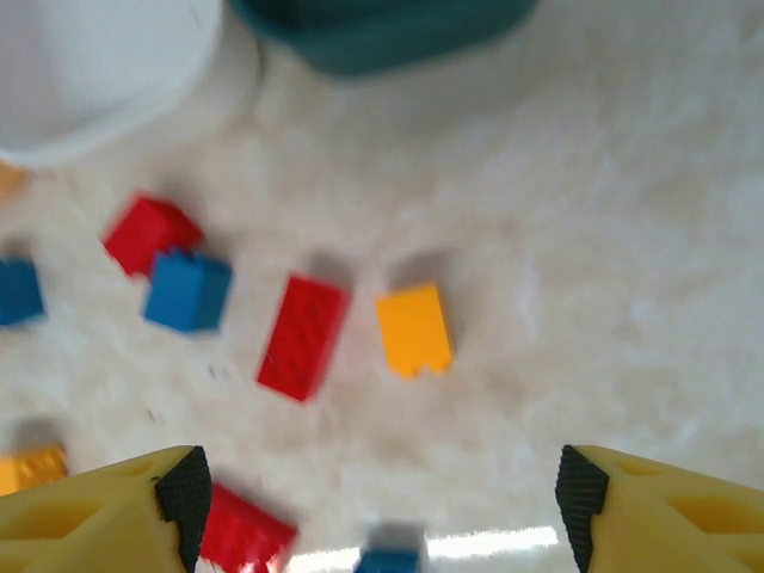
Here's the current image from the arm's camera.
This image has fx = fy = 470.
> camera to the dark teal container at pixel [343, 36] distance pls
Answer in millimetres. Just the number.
203
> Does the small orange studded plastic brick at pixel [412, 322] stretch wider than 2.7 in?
no
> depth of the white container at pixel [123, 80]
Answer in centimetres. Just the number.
30.3
